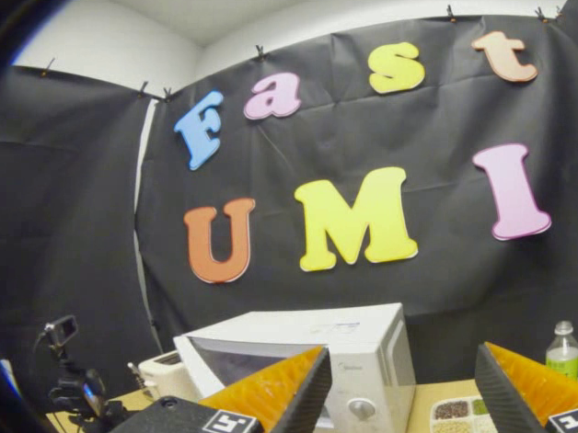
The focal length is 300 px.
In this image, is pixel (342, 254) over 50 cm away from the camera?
yes
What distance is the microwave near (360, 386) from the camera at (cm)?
It's about 33.7 cm away.
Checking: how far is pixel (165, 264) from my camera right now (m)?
That's 1.136 m.
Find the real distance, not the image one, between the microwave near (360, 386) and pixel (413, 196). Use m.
Straight line: 0.585 m.
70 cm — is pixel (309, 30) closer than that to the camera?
no
